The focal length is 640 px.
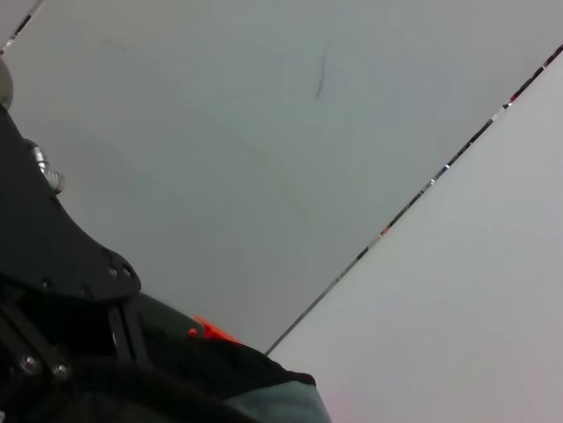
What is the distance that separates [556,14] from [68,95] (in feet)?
1.548

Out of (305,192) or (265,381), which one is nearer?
(265,381)

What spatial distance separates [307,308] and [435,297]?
0.176 metres

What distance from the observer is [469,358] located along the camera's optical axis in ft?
1.742

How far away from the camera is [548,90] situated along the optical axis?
63.1 centimetres

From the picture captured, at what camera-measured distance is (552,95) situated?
624 millimetres

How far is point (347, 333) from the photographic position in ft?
2.164

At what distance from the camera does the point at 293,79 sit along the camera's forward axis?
608mm

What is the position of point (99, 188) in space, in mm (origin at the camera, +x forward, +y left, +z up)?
(615, 175, 22)

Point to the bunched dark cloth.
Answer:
(142,416)

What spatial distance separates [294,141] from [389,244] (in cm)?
15.4

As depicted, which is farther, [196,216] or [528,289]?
[196,216]

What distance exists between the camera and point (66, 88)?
569 mm

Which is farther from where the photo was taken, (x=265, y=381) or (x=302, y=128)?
(x=302, y=128)

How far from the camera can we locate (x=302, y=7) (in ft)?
1.908

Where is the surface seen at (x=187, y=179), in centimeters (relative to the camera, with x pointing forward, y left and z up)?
(62.9, 9.3, 3.1)

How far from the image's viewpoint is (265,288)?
701mm

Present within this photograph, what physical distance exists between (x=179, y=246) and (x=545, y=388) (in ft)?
1.192
